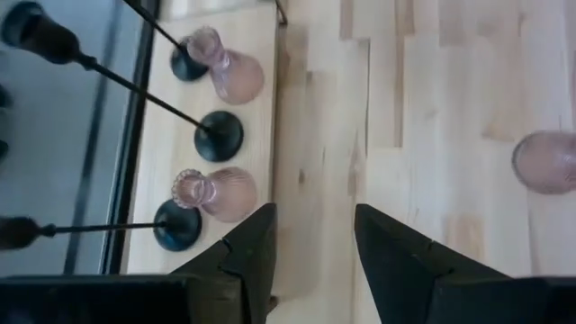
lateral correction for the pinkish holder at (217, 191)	left 9.2 cm
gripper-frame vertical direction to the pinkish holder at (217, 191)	down
